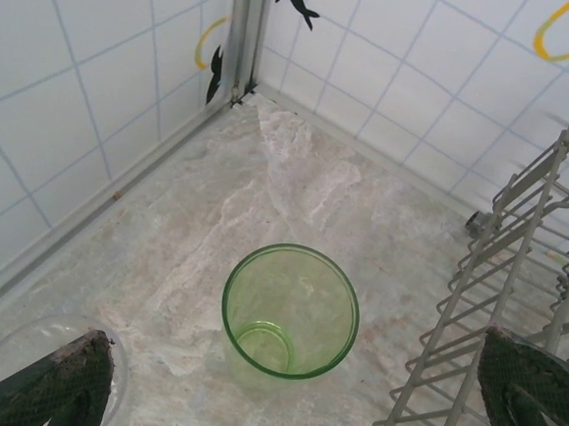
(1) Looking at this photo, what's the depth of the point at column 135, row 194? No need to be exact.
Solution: 41 centimetres.
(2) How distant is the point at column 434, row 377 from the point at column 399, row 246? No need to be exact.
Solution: 14 centimetres.
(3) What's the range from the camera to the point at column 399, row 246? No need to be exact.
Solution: 44 centimetres.
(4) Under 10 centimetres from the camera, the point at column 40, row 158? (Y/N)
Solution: N.
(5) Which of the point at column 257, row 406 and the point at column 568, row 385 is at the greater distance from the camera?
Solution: The point at column 257, row 406.
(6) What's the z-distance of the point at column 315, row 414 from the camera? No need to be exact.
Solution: 33 centimetres.
